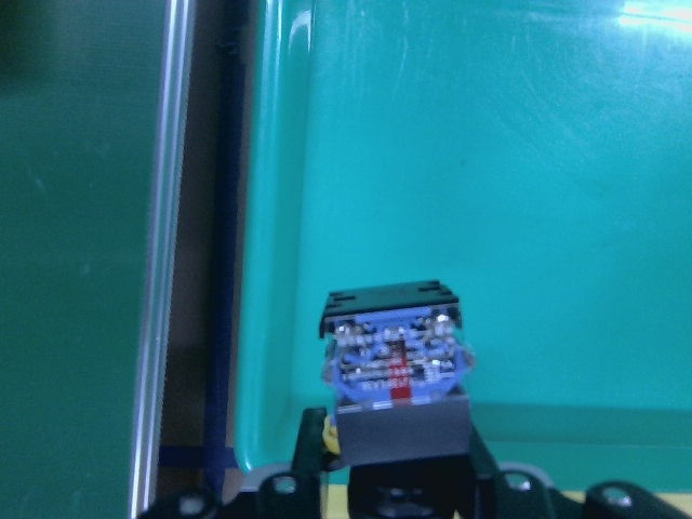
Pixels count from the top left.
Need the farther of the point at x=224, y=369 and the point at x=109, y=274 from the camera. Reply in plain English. I'd go with the point at x=224, y=369.
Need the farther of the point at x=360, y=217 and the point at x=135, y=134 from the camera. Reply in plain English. I'd go with the point at x=360, y=217.
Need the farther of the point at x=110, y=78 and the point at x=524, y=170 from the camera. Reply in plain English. I'd go with the point at x=524, y=170.
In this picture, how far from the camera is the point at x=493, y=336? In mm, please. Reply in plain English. It's about 234 mm away.
